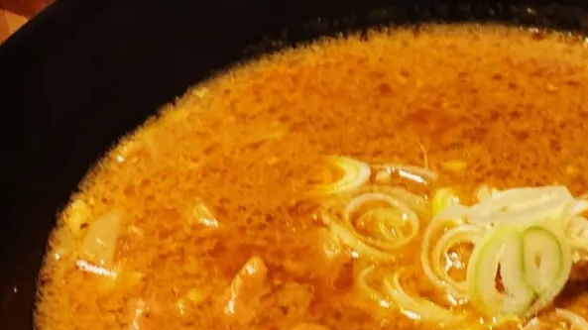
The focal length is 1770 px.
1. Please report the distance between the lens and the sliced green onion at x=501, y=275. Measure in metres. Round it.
0.39 metres
